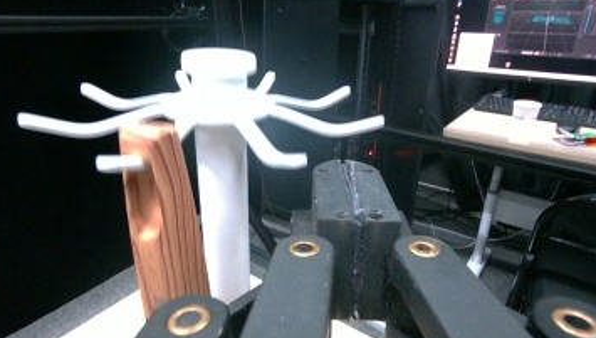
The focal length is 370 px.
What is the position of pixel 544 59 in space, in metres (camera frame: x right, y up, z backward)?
(0.865, 0.383, -1.240)

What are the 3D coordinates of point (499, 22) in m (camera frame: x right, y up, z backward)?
(0.731, 0.530, -1.290)

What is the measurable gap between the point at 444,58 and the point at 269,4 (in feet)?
2.448

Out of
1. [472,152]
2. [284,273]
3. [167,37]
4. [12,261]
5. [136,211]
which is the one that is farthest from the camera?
[167,37]

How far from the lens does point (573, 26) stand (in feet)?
3.810

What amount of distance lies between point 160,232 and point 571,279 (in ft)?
3.722

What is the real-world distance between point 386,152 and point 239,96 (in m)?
1.975

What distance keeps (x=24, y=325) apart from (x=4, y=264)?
0.802ft

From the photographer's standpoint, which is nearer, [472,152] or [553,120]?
[472,152]

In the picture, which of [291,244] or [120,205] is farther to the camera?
[120,205]

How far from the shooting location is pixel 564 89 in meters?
1.437

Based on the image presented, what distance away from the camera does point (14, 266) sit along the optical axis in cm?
115.9

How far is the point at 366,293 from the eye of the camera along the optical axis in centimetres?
8.3

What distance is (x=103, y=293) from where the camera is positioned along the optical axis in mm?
1396

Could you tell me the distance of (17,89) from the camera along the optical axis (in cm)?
103.7

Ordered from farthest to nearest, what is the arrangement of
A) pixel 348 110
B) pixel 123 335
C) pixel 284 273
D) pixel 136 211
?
pixel 348 110
pixel 123 335
pixel 136 211
pixel 284 273

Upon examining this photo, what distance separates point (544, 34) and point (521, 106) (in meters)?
0.377

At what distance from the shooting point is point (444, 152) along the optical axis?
3.304 feet

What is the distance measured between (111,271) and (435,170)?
5.808ft

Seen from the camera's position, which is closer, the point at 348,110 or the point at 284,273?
the point at 284,273

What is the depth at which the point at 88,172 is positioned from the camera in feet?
4.148

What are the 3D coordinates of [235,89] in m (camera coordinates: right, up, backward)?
(-0.021, 0.027, -0.126)

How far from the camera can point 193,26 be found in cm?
131.0
